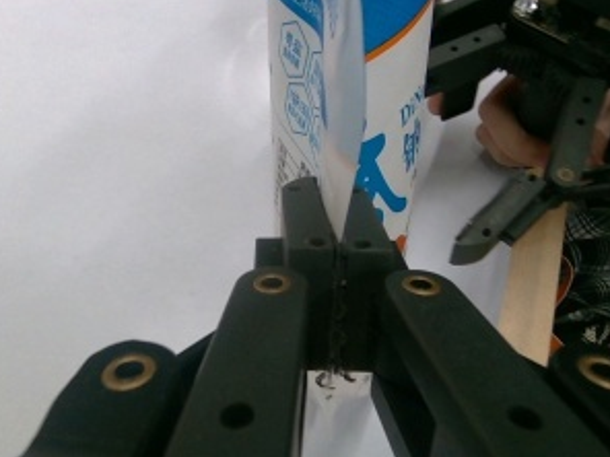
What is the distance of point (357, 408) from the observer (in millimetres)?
198

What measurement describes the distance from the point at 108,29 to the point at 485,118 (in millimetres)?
239

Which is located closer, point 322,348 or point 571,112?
point 322,348

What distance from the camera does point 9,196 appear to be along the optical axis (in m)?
0.21

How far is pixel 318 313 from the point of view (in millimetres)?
89

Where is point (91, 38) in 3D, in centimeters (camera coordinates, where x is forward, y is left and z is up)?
(27.7, 13.5, 12.1)

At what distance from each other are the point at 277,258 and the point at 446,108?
0.607 ft

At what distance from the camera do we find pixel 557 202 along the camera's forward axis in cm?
18.1

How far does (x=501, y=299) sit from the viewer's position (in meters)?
0.24

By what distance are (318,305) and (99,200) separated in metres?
0.17

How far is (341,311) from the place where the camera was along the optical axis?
89 millimetres

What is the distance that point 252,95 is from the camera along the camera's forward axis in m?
0.28

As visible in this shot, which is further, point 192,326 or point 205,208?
point 205,208

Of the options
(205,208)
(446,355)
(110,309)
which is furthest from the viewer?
(205,208)

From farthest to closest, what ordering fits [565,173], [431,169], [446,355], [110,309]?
[431,169] > [110,309] > [565,173] > [446,355]

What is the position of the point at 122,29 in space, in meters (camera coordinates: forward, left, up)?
(0.286, 0.119, 0.130)

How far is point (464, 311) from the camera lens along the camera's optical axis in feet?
0.23

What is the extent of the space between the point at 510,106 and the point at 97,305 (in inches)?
9.15

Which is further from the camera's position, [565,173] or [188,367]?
[565,173]

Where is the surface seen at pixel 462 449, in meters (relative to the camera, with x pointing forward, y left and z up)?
(0.052, -0.018, -0.025)

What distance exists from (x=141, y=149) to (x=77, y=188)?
1.57 inches

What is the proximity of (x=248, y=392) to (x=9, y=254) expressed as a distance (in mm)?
196

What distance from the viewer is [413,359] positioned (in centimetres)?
6.6
